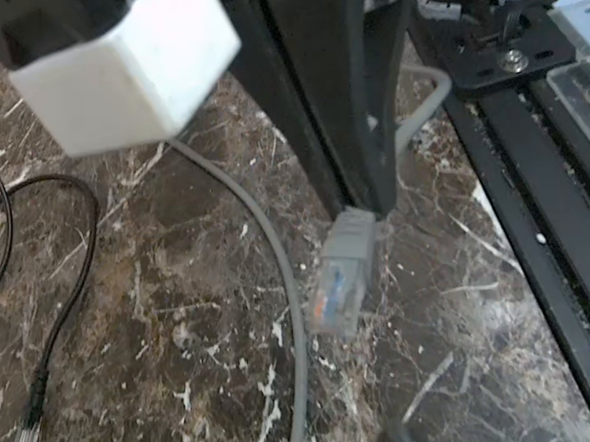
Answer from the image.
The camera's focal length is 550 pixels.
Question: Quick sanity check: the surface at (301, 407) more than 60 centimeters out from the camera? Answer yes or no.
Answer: No

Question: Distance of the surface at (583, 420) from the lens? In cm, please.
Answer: 28.0 centimeters.

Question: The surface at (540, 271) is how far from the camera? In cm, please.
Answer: It's 31.8 centimeters away.

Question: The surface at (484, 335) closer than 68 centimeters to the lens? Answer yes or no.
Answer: Yes

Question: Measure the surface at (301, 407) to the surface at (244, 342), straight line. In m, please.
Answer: I get 0.051 meters.

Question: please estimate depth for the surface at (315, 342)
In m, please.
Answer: Roughly 0.322 meters.

